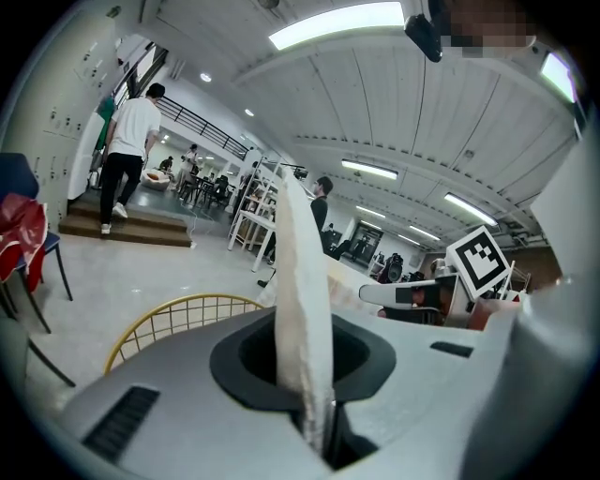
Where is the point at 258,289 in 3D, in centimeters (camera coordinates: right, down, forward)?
(-49.2, 66.7, 170.3)

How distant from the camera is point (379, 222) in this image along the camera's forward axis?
4.672 meters

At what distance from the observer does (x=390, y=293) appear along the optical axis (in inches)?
6.13

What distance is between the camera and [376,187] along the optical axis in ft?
12.754

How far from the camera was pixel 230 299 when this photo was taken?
1.277m

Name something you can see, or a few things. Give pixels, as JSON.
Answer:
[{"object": "padding", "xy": [301, 282]}]

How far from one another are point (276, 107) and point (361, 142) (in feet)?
5.913

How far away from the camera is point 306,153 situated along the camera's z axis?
3.642 metres

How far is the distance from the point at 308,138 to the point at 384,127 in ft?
5.754

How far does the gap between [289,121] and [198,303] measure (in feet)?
11.400

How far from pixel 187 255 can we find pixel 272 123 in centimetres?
296.4

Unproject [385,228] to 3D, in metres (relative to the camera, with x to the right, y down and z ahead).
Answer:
(3.194, -0.305, 4.626)

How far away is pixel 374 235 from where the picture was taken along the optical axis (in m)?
4.616

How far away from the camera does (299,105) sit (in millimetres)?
1954

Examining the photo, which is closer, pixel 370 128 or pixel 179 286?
pixel 179 286

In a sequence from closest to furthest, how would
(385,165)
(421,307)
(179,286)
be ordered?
(421,307) → (179,286) → (385,165)

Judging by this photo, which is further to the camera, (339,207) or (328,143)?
(339,207)

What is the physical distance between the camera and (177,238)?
5.360 feet
